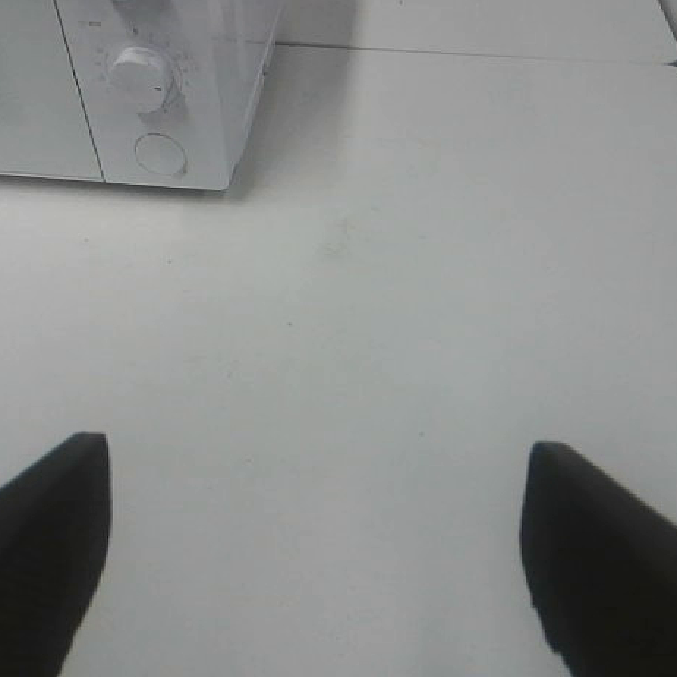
What width must the gripper clear to close on the round button located at (158, 153)? I need it in meters. Answer: About 0.035 m
what is distance of the round button located at (158, 153) to the camera
I need it in meters. Answer: About 0.511 m
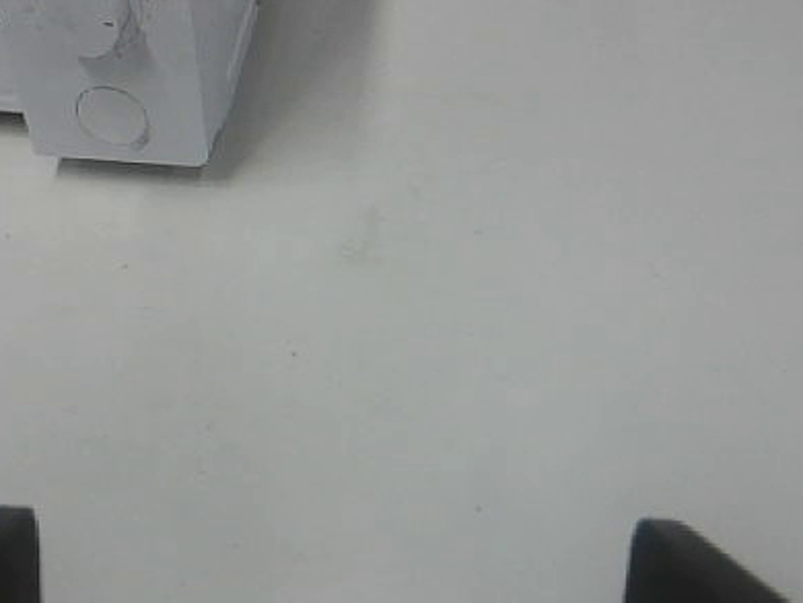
what is distance of the round button located at (110, 114) to the camera
I need it in meters. Answer: About 0.511 m
